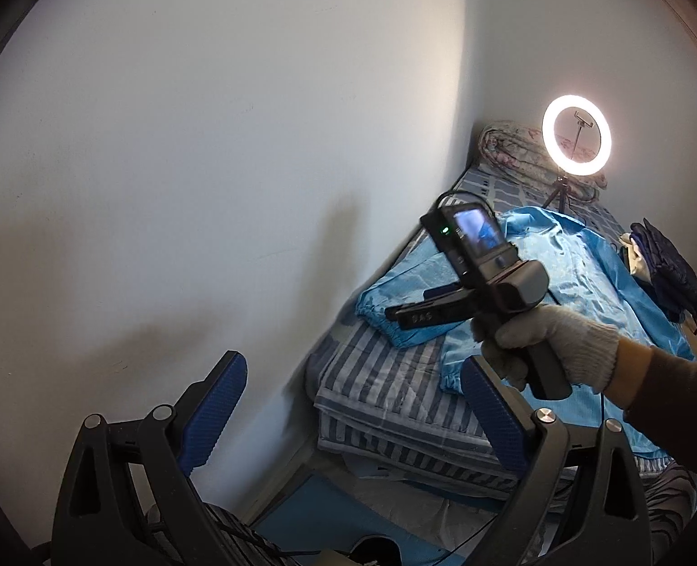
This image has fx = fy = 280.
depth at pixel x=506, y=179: 51.4 inches
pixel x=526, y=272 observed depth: 8.4 inches
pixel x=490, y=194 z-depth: 41.9 inches
